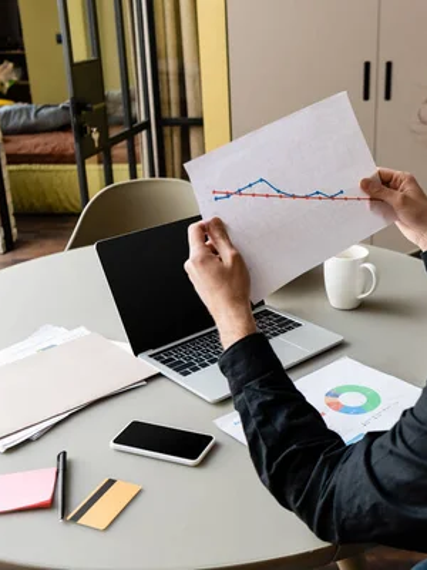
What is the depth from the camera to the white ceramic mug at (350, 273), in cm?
135.5
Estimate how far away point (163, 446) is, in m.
0.955
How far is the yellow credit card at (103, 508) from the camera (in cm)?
85.8
